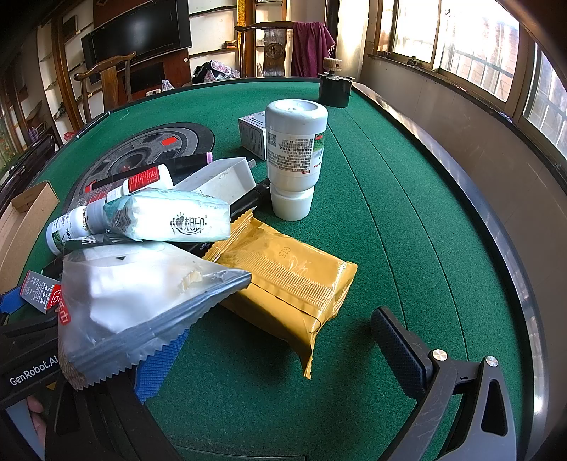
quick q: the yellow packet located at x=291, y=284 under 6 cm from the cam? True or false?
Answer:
False
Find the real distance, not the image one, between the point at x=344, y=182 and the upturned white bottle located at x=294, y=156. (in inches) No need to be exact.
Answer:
4 in
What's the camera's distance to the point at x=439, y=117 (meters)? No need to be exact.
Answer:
0.80 m
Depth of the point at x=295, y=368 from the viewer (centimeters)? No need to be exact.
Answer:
10 cm
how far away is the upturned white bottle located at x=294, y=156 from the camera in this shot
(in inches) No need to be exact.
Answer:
4 in
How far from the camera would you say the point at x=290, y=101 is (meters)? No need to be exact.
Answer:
0.11 m
